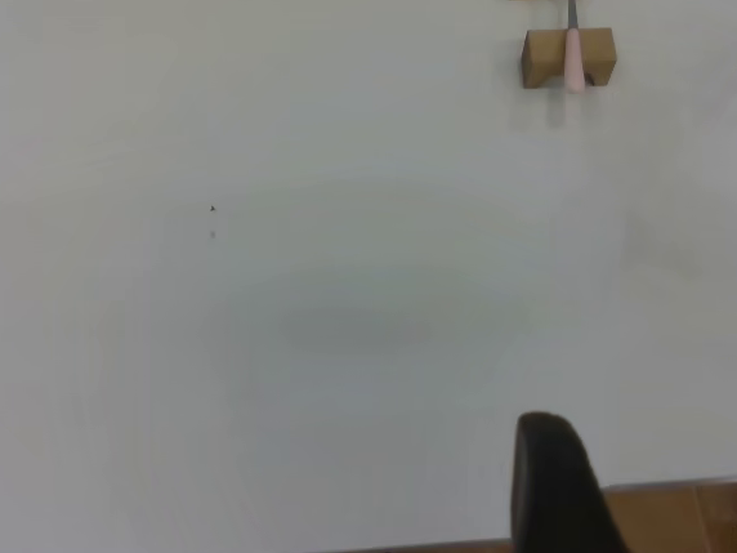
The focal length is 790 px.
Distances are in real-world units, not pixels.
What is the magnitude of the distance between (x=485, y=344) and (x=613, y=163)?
166 mm

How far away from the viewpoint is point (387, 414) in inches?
18.84

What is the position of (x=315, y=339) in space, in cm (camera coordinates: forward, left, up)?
(50.1, 3.4, -4.0)

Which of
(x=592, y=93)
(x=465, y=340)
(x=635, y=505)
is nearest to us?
(x=465, y=340)

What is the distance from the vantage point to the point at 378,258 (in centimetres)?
52.4

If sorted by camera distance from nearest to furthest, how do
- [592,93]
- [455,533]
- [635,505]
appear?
[455,533] → [592,93] → [635,505]

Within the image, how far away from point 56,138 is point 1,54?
9.4 centimetres

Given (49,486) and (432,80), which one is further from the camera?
(432,80)

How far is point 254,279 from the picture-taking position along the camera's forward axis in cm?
52.1

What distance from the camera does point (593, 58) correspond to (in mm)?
554

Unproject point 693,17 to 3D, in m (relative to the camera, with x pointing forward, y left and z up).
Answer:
(0.606, -0.247, 0.197)

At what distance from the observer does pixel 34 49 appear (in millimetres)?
609

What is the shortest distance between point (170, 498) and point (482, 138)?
31.7 cm

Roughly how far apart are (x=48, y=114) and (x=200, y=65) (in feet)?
0.376

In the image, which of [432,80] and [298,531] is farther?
[432,80]

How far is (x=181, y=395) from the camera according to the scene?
0.488 meters

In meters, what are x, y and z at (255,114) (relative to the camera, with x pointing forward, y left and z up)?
(0.578, 0.082, 0.118)

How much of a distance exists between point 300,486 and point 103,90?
329 mm

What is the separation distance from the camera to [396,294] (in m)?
0.513

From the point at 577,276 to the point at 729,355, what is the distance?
0.103m

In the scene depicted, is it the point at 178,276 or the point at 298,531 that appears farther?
the point at 178,276

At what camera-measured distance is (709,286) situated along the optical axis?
0.508 m

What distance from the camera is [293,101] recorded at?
0.582 metres
